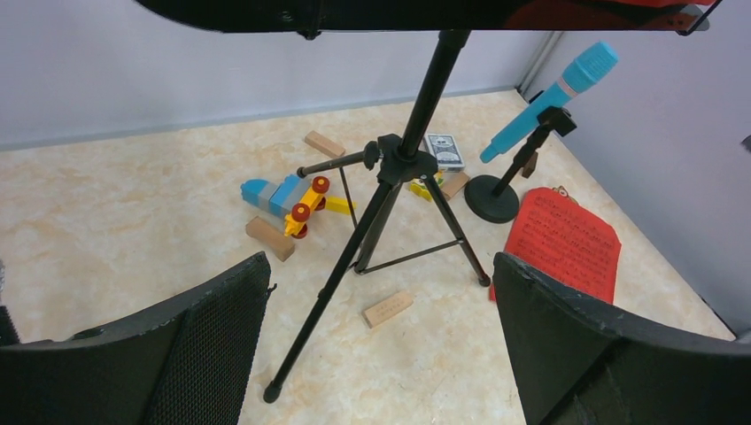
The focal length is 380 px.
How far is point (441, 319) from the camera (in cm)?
57.9
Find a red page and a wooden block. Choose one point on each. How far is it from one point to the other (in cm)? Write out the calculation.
Red page: pixel (564, 241), depth ≈ 72.3 cm
Wooden block: pixel (395, 305), depth ≈ 56.1 cm
Difference in the image plane ≈ 33.7 cm
Depth difference = 72.3 − 56.1 = 16.2 cm
Total distance = √(difference in the image plane² + depth difference²) = √(33.7² + 16.2²) = 37.4 cm
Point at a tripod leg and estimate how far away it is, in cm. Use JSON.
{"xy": [382, 194], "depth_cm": 38.3}
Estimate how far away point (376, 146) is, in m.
0.38
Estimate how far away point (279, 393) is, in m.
0.46
